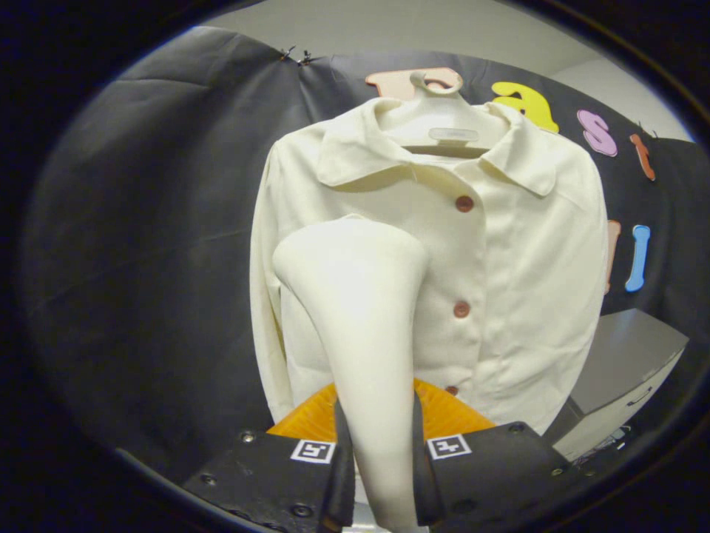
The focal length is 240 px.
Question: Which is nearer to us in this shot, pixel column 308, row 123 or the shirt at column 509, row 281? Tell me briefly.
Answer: The shirt at column 509, row 281, it seems.

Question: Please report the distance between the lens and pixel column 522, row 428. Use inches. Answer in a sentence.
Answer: Its depth is about 2.0 in.

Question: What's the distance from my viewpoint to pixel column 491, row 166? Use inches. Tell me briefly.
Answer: Around 6.9 in.

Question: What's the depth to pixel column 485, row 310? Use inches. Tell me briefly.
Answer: Approximately 7.3 in.

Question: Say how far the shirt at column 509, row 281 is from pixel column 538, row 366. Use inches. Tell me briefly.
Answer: Straight line: 4.7 in.

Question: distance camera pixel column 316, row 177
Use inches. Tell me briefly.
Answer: 8.2 in or so.

